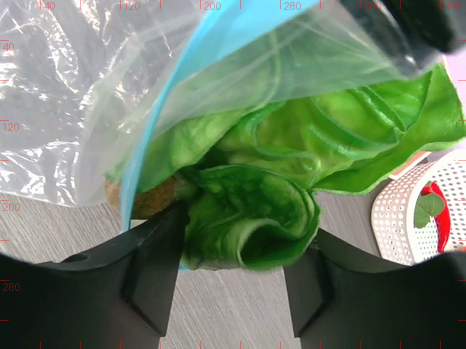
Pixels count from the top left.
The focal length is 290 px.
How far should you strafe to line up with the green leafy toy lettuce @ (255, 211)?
Right: 0.4 in.
